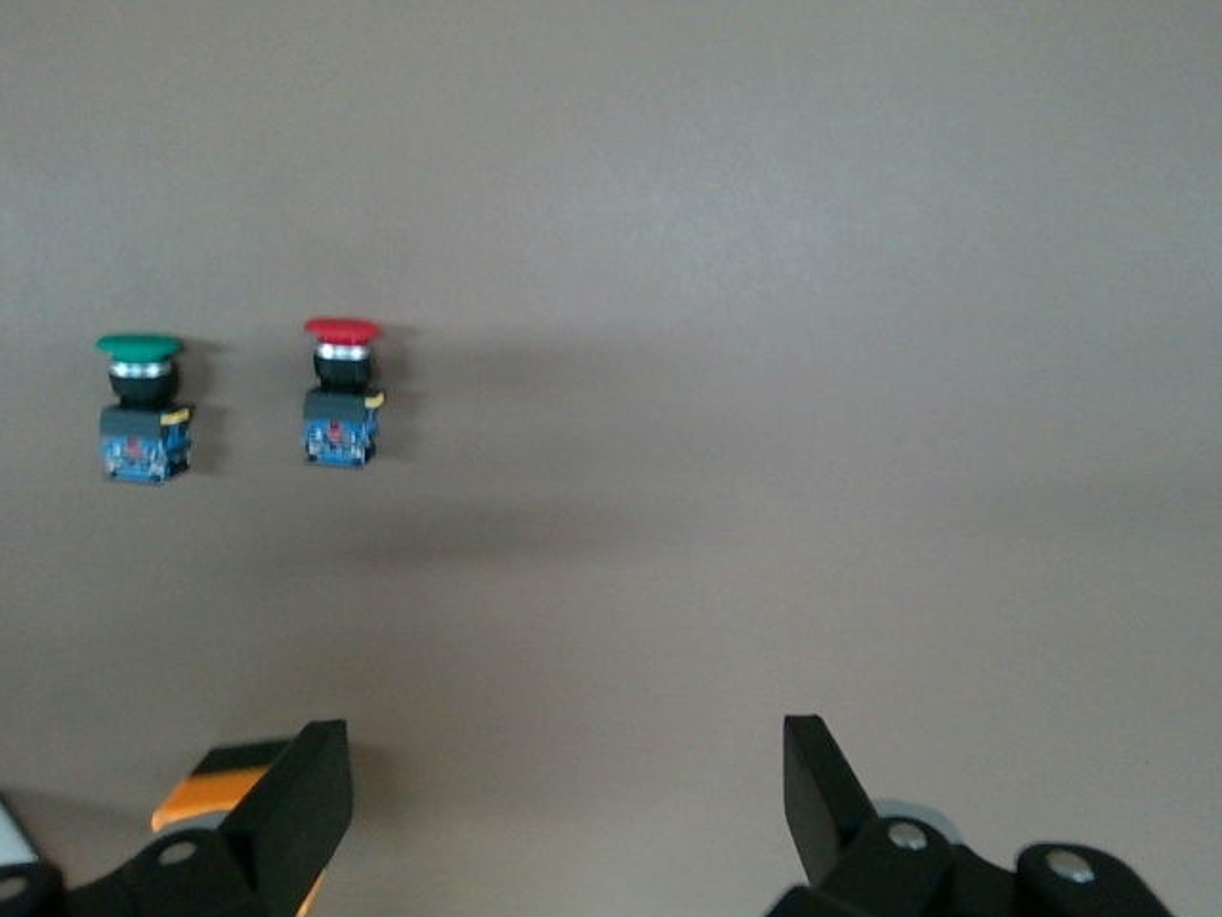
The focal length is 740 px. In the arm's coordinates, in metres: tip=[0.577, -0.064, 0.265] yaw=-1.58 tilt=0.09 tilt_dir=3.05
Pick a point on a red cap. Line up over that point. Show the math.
Red cap: pixel (346, 333)
Spot straight below the gripper: (595, 465)
Offset right in the picture: about -0.128 m
Offset up in the picture: about 0.079 m
Picture right, in the arm's axes = (cos(yaw), sin(yaw)) = (cos(-1.58), sin(-1.58)) = (-0.009, -1.000)
Picture up, in the arm's axes = (-sin(yaw), cos(yaw)) = (1.000, -0.009)
Move = offset right * picture right + offset up * picture up = -0.128 * (-0.009, -1.000) + 0.079 * (1.000, -0.009) = (0.080, 0.127) m
Target = tip + move = (0.577, -0.064) + (0.080, 0.127) = (0.657, 0.063) m
Distance to move = sqrt(0.080^2 + 0.127^2) = 0.150 m
Lined up before moving (within 0.02 m)? 0.150 >= 0.02, so no
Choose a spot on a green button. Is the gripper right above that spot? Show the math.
Green button: pixel (128, 348)
Spot straight below the gripper: (595, 465)
Offset right in the picture: about -0.244 m
Offset up in the picture: about 0.073 m
Picture right, in the arm's axes = (cos(yaw), sin(yaw)) = (cos(-1.58), sin(-1.58)) = (-0.009, -1.000)
Picture up, in the arm's axes = (-sin(yaw), cos(yaw)) = (1.000, -0.009)
Move = offset right * picture right + offset up * picture up = -0.244 * (-0.009, -1.000) + 0.073 * (1.000, -0.009) = (0.075, 0.243) m
Target = tip + move = (0.577, -0.064) + (0.075, 0.243) = (0.652, 0.179) m
Distance to move = sqrt(0.075^2 + 0.243^2) = 0.254 m
Lined up (within 0.02 m)? 0.254 >= 0.02, so no
